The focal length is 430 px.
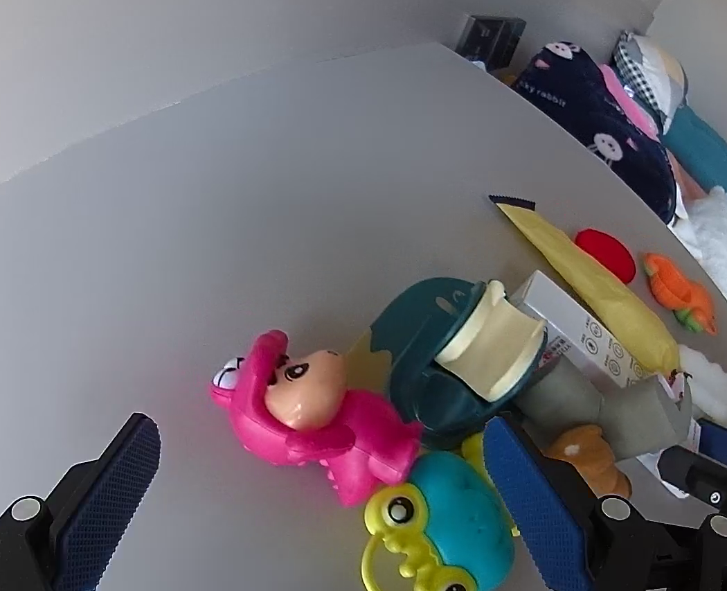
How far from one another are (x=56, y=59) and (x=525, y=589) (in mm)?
316

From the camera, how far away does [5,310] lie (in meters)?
0.130

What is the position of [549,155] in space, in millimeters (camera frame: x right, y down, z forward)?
(159, -118, 325)

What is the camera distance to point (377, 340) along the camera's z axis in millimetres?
176

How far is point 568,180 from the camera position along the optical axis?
310 millimetres

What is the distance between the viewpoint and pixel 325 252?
0.194m

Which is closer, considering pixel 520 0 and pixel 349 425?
pixel 349 425

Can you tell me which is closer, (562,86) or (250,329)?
(250,329)

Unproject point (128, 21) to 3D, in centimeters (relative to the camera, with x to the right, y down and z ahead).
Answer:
(-11.5, -14.2, 16.0)

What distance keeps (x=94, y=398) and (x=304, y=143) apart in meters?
0.176

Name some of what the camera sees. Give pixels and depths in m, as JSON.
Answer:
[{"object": "frog toy", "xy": [433, 537], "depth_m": 0.113}, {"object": "pink dinosaur toy", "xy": [316, 420], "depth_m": 0.116}]

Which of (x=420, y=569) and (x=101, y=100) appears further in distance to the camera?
(x=101, y=100)

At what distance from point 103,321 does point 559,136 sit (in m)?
0.395

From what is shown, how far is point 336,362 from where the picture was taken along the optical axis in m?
0.125

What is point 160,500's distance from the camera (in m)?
0.117

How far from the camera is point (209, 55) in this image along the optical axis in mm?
219

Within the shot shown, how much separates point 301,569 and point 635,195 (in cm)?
41.5

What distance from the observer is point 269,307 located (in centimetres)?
17.0
